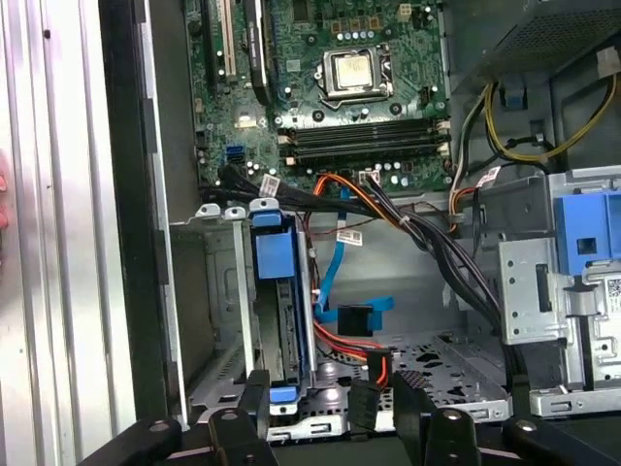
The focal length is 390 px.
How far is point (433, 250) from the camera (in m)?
0.304
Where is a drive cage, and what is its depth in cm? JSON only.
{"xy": [277, 296], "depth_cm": 24.1}
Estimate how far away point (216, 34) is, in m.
0.373
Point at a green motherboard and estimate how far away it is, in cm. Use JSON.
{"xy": [320, 108], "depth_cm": 37.7}
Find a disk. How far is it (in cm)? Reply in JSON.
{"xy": [274, 260], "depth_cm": 23.5}
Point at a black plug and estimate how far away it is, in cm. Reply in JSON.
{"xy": [364, 389], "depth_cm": 20.1}
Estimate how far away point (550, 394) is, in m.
0.223
